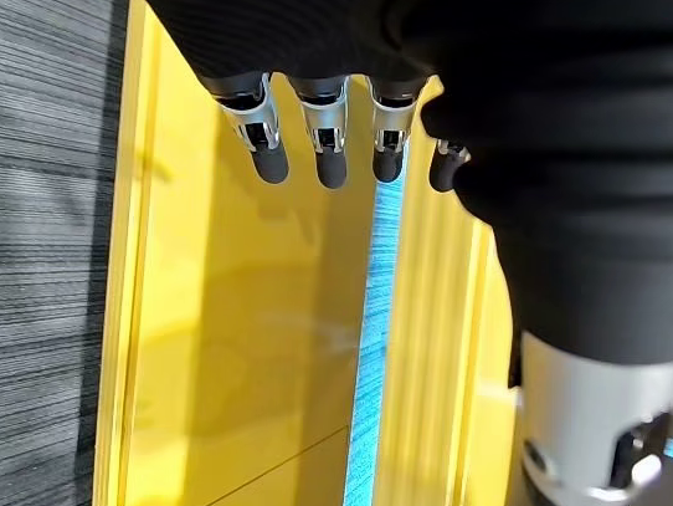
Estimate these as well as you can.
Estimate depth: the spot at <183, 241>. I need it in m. Roughly 0.415 m.
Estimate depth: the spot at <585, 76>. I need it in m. Roughly 0.045 m.
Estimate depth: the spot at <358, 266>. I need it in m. Roughly 0.693 m.
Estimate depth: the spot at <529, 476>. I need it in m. Roughly 0.074 m.
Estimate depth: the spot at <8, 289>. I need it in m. Roughly 0.417 m.
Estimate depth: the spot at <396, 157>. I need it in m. Roughly 0.174 m.
